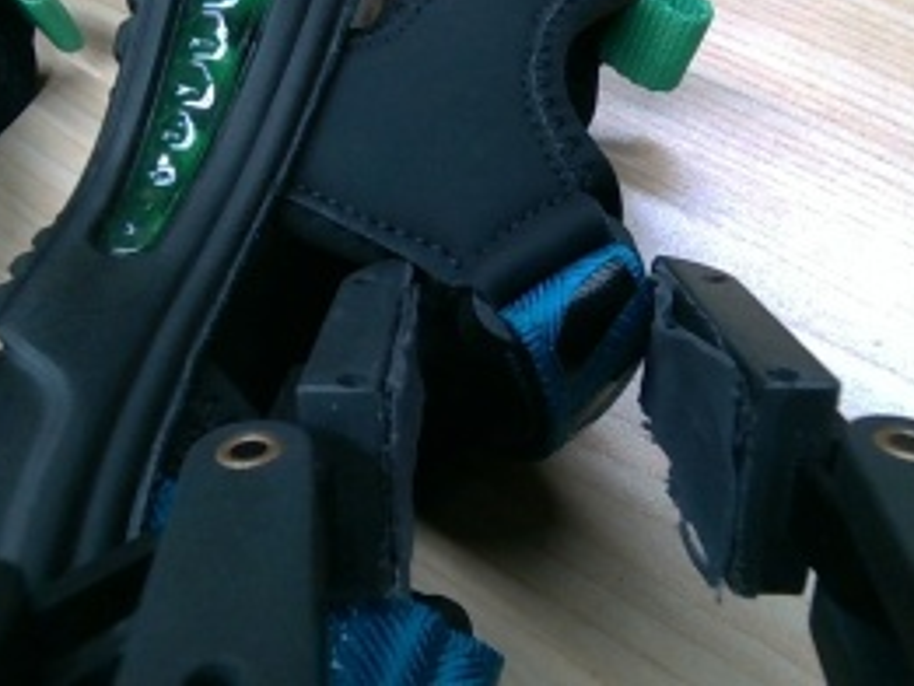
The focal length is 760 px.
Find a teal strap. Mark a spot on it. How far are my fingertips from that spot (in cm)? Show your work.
Where the fingertips would meet: pixel (527, 324), depth ≈ 11.2 cm
Teal strap: pixel (653, 40), depth ≈ 13.6 cm
Forward = object depth - fingertip depth = 13.6 - 11.2 = 2.4 cm
Right of the fingertips ≈ 2.5 cm
Down from the fingertips ≈ -4.9 cm
Total distance = sqrt(forward^2 + right^2 + down^2) = sqrt(2.4^2 + 2.5^2 + (-4.9)^2) = 6.0 cm
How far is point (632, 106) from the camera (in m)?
0.168
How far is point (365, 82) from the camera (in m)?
0.121
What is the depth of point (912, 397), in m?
0.134
